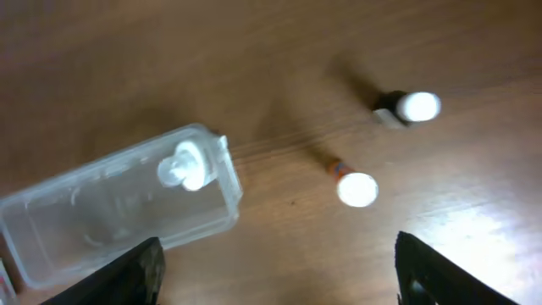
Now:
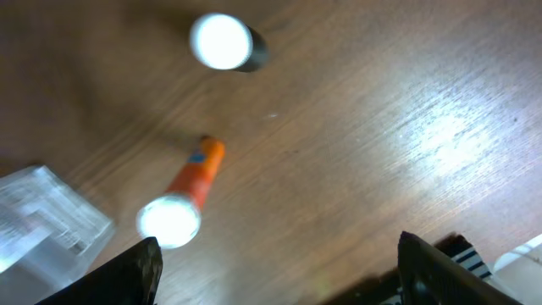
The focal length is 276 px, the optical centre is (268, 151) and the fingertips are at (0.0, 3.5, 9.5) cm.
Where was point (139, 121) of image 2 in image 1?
[301, 132]
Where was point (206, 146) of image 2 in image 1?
[336, 166]
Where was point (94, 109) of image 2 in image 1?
[277, 116]
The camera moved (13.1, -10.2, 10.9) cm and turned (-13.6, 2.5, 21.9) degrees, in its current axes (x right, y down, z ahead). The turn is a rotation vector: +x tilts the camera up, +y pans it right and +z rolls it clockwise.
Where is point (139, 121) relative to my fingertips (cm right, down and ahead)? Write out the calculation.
Match in image 1: (301, 132)
Lens distortion: small
With the camera's turn undone = (301, 132) rotated by (13.6, -2.5, -21.9) degrees = (268, 56)
Parallax in x = 268 - 139 = 129 px
Pixels from centre = 268 - 268 = 0 px
Depth = (focal length × move right - pixels from centre × move ahead) / parallax = (276 × 13.1 - 0 × 10.9) / 129 = (3615.6 - 0) / 129 = 3615.6 / 129 = 28.0 cm
Right of the camera ≈ -13.3 cm
Down from the camera ≈ -3.1 cm
From the fingertips = (right, down, depth) - fingertips = (-13.3, -3.1, 28.0) - (0.0, 3.5, 9.5) = (-13.3, -6.6, 18.5) cm
Is that point where the fingertips would close? no
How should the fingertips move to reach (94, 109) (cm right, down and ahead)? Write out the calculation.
Match in image 1: (277, 116)
Lens distortion: small
With the camera's turn undone = (277, 116) rotated by (13.6, -2.5, -21.9) degrees = (238, 49)
Parallax in x = 238 - 94 = 144 px
Pixels from centre = 238 - 268 = -30 px
Depth = (focal length × move right - pixels from centre × move ahead) / parallax = (276 × 13.1 - (-30) × 10.9) / 144 = (3615.6 - (-327)) / 144 = 3942.6 / 144 = 27.4 cm
Right of the camera ≈ -17.5 cm
Down from the camera ≈ -4.2 cm
From the fingertips = (right, down, depth) - fingertips = (-17.5, -4.2, 27.4) - (0.0, 3.5, 9.5) = (-17.5, -7.7, 17.9) cm
Is that point where the fingertips would close? no
